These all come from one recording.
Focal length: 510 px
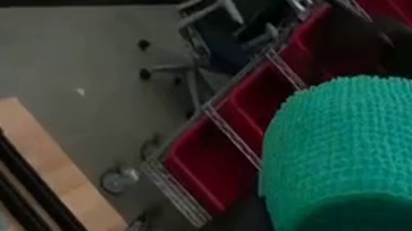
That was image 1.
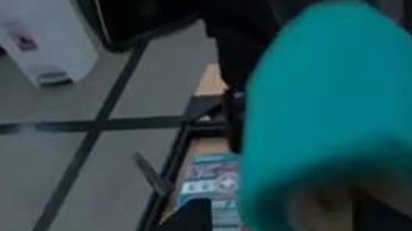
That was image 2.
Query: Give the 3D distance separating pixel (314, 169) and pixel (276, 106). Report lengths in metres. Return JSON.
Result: {"result_m": 0.02}
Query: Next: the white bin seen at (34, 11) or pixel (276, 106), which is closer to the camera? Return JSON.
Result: {"result": "pixel (276, 106)"}
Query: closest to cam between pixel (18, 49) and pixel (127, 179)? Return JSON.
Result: {"result": "pixel (127, 179)"}
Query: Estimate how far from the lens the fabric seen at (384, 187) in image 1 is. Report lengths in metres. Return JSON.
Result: {"result_m": 0.08}
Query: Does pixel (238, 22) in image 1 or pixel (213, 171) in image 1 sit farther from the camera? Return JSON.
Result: {"result": "pixel (238, 22) in image 1"}
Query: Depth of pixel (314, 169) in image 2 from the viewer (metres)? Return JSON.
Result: {"result_m": 0.10}
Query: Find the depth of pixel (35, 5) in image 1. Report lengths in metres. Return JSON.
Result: {"result_m": 2.87}
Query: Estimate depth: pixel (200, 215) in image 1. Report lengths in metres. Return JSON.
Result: {"result_m": 2.10}
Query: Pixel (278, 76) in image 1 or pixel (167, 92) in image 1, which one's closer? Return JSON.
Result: {"result": "pixel (278, 76) in image 1"}
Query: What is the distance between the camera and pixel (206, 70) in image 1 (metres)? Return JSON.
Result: {"result_m": 3.40}
